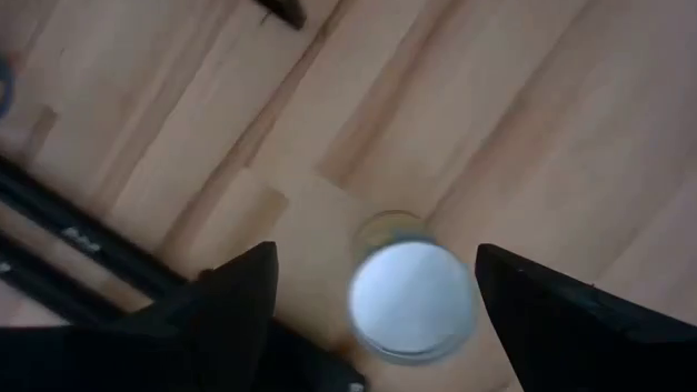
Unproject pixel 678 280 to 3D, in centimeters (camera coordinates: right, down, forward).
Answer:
(26.0, 6.7, 27.9)

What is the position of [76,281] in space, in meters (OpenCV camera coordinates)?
(-0.215, 0.068, 0.281)

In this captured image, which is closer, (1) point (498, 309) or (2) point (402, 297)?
(1) point (498, 309)

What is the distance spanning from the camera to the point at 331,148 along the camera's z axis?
0.273m

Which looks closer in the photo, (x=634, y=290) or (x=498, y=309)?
(x=498, y=309)

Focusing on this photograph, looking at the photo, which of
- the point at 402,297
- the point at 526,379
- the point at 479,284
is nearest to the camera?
the point at 526,379

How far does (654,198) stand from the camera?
27.1cm

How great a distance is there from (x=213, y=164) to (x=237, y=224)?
5.0cm

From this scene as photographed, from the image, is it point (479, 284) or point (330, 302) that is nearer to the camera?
point (479, 284)

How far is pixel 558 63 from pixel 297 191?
21.4 cm

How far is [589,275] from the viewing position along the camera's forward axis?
0.280 m

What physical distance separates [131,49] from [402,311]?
0.876 ft

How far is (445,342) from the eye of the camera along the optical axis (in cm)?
18.8

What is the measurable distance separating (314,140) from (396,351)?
0.519 ft

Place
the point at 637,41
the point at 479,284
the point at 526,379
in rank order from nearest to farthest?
the point at 526,379
the point at 479,284
the point at 637,41

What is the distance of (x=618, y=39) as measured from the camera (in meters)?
0.258

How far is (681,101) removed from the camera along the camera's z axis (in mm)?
262

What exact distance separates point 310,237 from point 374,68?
0.136 m

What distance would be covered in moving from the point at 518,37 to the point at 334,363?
0.279 m

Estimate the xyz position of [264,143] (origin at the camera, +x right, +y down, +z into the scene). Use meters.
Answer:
(-0.064, -0.040, 0.274)

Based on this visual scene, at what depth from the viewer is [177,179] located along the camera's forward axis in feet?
0.913

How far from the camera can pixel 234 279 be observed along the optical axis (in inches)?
3.01

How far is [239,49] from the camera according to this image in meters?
0.265
